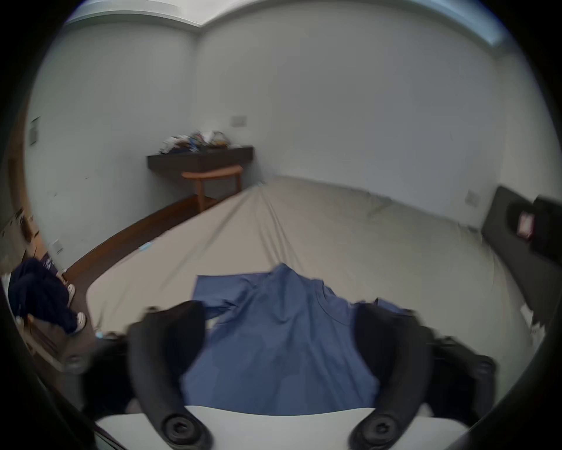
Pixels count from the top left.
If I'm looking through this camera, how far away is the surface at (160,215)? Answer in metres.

1.59 metres

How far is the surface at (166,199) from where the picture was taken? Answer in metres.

1.63 metres

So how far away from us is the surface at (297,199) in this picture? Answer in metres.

0.95 metres

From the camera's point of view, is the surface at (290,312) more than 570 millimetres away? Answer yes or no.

no

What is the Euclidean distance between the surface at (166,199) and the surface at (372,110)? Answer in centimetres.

218 centimetres

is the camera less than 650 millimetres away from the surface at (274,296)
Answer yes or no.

yes

